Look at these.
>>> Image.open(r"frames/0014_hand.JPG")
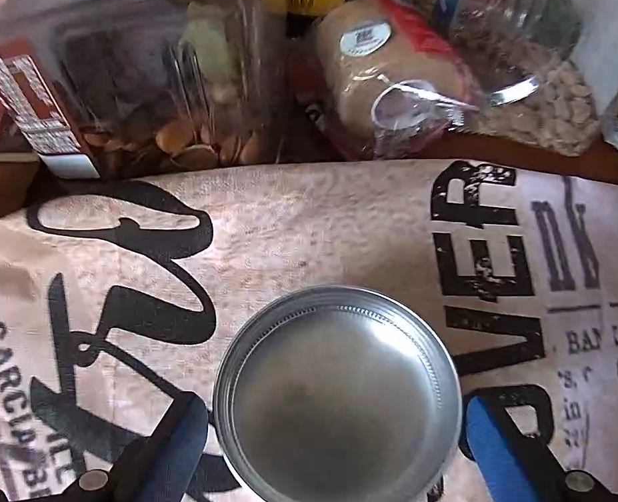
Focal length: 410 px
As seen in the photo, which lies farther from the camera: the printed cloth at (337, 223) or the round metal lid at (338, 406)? printed cloth
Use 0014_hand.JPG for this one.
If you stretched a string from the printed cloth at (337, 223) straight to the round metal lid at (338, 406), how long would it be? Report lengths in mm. 59
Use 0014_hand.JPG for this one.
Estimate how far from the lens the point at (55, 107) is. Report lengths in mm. 86
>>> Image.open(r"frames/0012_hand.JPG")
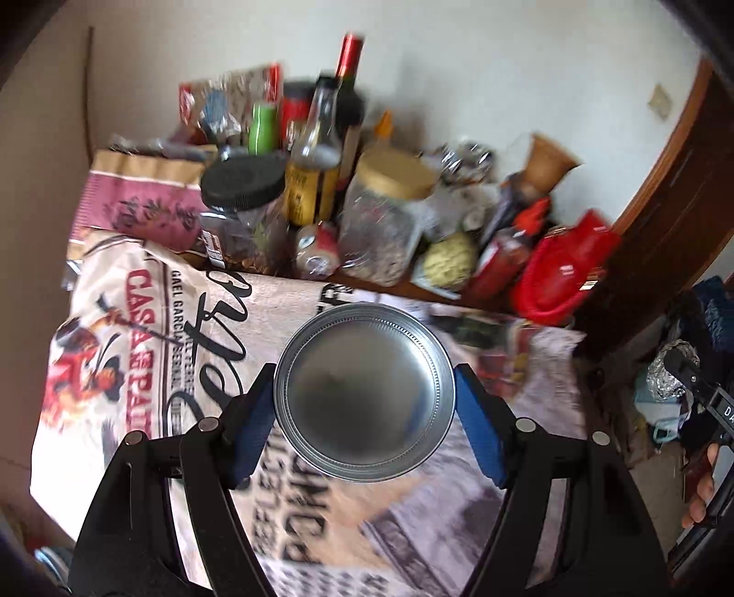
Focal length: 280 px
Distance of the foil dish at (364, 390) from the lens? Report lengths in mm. 108
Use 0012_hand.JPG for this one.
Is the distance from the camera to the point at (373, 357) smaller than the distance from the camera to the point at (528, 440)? no
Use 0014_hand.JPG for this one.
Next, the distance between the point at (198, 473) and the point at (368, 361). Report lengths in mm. 64
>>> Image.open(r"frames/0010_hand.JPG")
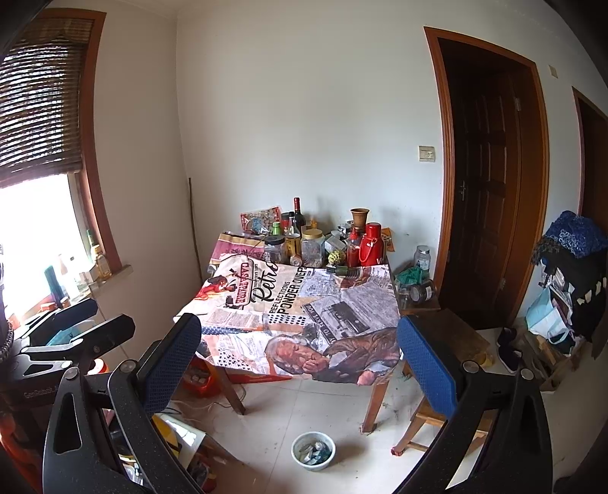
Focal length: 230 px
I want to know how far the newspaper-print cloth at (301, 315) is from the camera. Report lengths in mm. 712
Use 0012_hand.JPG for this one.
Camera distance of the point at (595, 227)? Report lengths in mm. 243
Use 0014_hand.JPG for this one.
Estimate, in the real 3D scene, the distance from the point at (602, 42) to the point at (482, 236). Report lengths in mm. 135
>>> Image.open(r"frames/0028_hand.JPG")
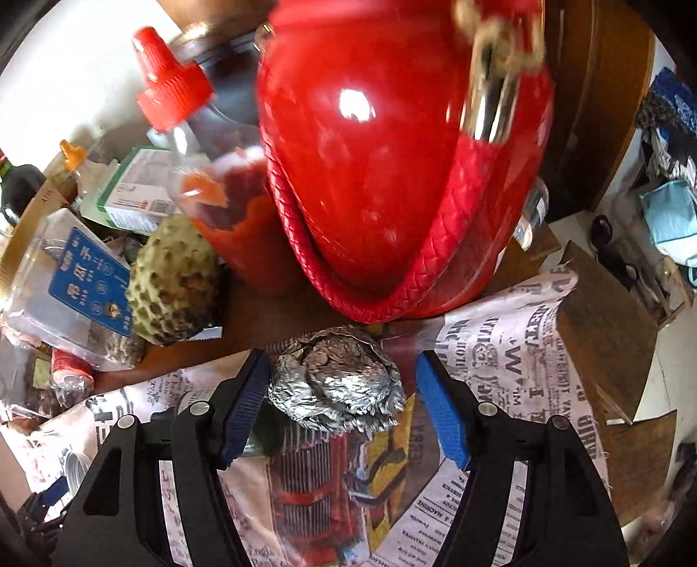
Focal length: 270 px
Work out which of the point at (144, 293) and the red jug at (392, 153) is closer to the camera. red jug at (392, 153)
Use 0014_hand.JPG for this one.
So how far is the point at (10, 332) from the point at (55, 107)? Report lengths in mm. 84
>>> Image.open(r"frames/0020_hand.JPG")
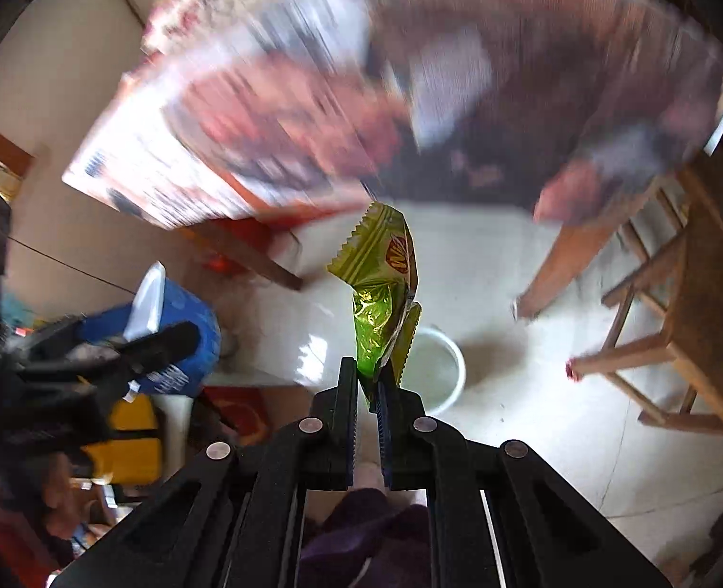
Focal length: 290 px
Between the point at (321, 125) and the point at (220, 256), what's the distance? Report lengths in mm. 746
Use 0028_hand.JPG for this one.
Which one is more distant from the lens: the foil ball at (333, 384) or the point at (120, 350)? point at (120, 350)
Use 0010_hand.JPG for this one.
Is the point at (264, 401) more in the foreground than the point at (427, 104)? no
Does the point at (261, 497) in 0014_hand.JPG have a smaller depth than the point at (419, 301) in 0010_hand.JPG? yes
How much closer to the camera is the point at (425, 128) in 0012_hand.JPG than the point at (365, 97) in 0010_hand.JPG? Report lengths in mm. 460
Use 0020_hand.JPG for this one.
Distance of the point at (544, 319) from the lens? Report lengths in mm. 623
